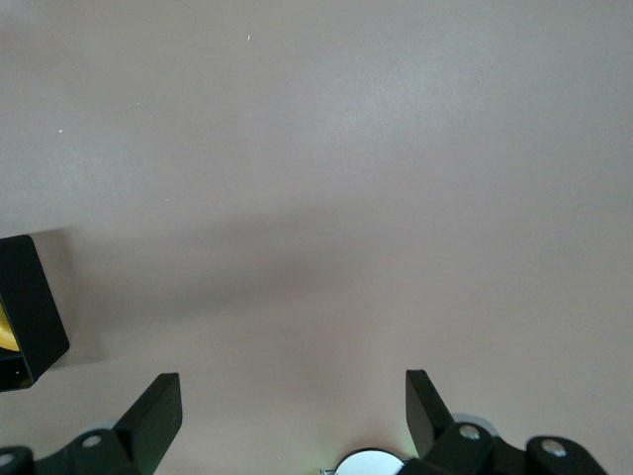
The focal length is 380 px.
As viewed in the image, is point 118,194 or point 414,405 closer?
point 414,405

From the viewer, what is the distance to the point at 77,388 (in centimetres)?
71.5

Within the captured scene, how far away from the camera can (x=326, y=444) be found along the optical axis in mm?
716

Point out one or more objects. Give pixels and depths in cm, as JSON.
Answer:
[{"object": "box", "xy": [31, 307], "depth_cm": 61.3}]

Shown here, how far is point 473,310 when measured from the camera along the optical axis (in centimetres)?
63.8

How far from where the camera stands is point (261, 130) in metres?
0.589

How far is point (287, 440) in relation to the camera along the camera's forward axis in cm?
71.8

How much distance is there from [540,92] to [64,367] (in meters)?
0.930

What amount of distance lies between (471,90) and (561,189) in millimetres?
208

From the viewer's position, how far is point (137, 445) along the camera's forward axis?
11.5 centimetres

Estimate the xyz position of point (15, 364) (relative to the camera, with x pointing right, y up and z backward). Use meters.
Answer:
(-0.533, -0.220, -0.665)

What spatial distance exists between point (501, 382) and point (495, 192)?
33.6 cm

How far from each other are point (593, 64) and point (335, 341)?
575 millimetres

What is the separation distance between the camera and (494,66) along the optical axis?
55.0cm

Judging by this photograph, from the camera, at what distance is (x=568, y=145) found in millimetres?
570

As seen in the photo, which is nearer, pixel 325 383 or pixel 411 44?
pixel 411 44

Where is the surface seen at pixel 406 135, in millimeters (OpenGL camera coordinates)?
(132, 158, -579)

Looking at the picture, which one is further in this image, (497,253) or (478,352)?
(478,352)
